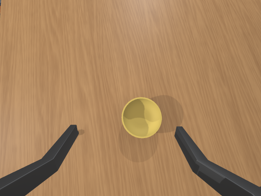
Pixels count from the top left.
Seen from the camera, the point at (56, 27) lies further off than the bowl located at (141, 117) by about 0.044 m.
The range from the camera to the point at (56, 71) is 0.273 m.
The point at (9, 151) is at a depth of 0.231 m.
The point at (204, 67) is at a depth of 0.295 m.
In the comparison between the point at (228, 33) and the point at (250, 134), the closer to the camera is the point at (250, 134).
The distance from the camera to the point at (137, 142) is 0.247 m.
